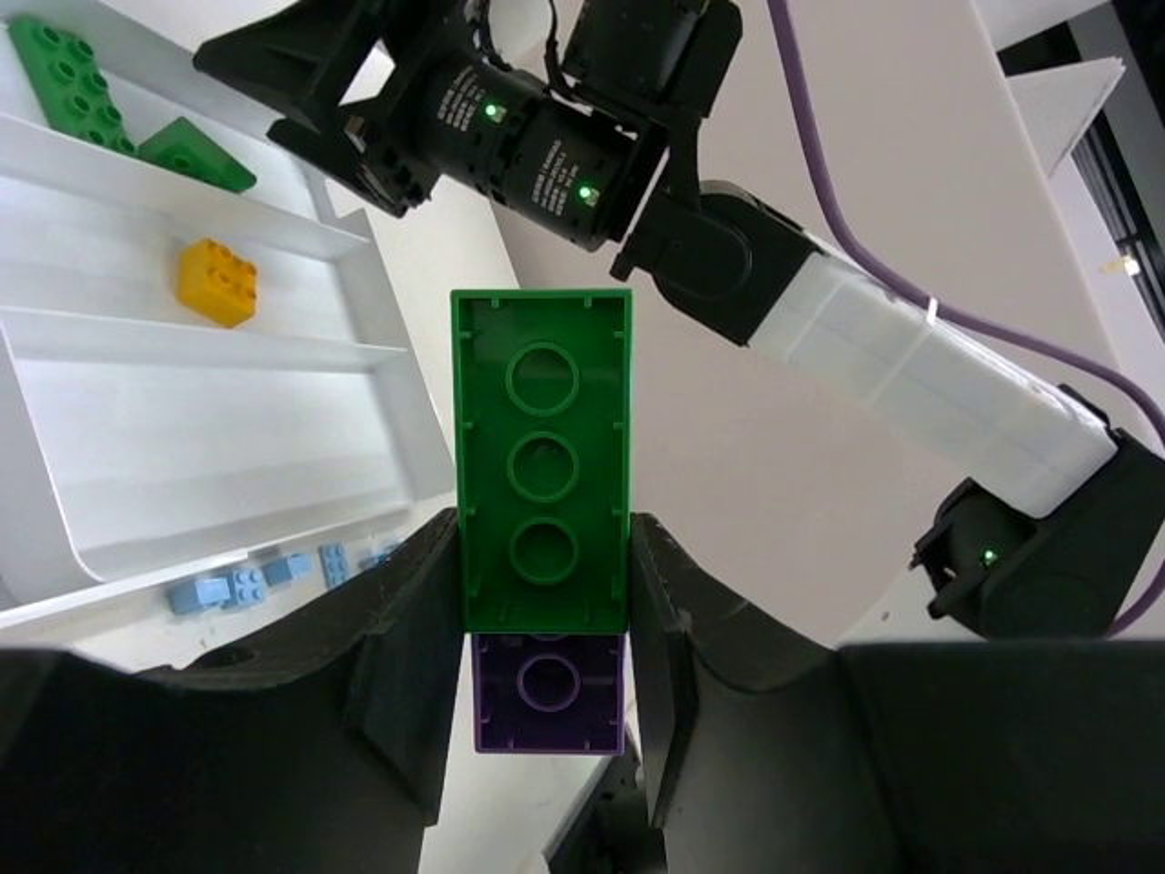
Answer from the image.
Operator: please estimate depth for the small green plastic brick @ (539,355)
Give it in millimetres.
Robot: Around 134 mm
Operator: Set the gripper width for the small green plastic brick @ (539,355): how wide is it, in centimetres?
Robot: Around 3.2 cm
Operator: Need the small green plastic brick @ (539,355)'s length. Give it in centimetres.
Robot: Around 6.4 cm
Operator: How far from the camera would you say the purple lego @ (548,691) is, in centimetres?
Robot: Around 14.5 cm
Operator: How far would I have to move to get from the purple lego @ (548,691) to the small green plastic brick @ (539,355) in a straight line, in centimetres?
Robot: Around 6.8 cm
